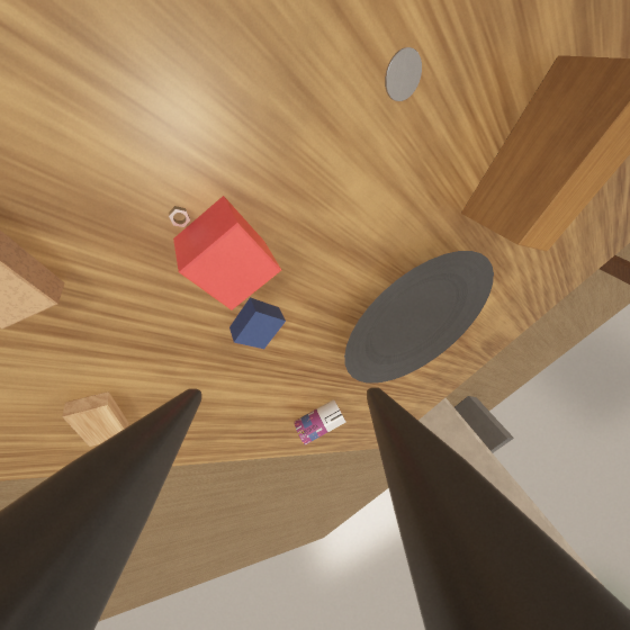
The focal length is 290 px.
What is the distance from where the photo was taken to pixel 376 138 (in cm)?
18.5

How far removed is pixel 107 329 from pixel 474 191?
0.305m

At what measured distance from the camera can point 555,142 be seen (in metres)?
0.200

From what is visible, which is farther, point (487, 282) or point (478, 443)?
point (478, 443)

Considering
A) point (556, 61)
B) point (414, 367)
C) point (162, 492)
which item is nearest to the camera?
point (556, 61)

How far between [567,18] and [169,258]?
29.5cm

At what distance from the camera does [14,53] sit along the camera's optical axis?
109 millimetres

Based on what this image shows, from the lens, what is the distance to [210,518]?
92.59 inches

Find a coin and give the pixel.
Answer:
[403,74]

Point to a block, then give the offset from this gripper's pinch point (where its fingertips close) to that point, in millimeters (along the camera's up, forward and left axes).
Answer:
[257,324], offset (24, 110, 33)

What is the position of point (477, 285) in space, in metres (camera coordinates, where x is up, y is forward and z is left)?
(0.034, 0.329, -0.185)

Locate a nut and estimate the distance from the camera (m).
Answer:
(176, 222), 0.166 m

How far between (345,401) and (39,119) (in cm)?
39.1

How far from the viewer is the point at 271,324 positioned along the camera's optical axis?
0.754ft

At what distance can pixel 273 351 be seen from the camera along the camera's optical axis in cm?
28.0

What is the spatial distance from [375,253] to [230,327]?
0.138 meters

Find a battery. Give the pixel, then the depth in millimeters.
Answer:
(318, 422), 369 millimeters

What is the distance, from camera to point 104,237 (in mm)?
160

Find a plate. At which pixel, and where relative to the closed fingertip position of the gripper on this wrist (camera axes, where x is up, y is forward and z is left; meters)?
[419,316], offset (0.029, 0.224, -0.133)

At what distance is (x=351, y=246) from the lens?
235mm

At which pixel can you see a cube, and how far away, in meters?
[224, 254], 0.151 meters

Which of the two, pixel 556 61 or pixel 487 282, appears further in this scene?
pixel 487 282

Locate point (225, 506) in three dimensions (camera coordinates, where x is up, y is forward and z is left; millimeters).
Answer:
(-1536, 2321, 716)
